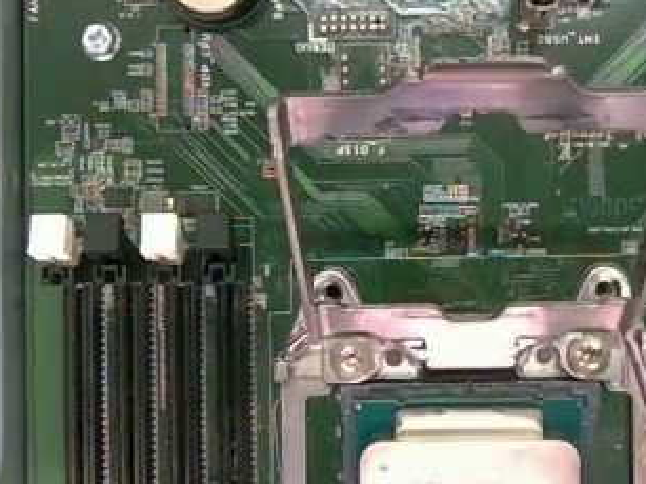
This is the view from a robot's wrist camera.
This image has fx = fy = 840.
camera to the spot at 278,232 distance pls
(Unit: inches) 6.9 inches or so.
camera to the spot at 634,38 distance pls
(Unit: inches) 6.5 inches or so.
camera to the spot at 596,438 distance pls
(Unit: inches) 6.4 inches or so.
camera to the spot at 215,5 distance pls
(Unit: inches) 6.7 inches or so.
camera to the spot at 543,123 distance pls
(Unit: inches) 6.6 inches or so.
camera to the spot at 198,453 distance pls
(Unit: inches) 6.9 inches or so.
